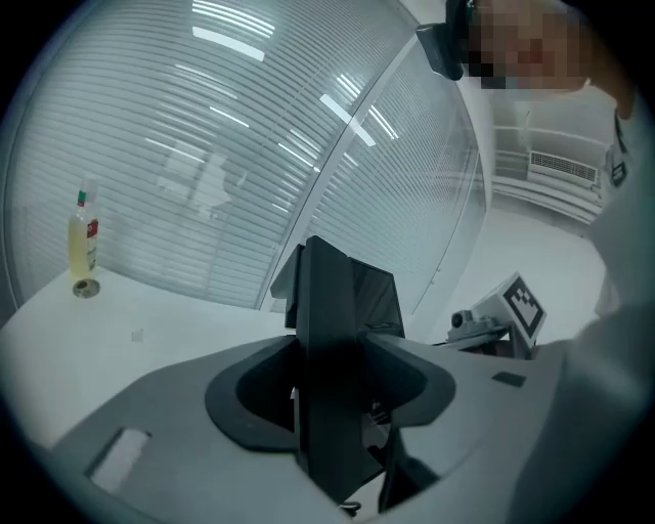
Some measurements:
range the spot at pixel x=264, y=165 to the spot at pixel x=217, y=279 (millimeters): 317
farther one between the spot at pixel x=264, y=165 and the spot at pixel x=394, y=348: spot at pixel x=264, y=165
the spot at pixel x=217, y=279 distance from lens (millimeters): 359
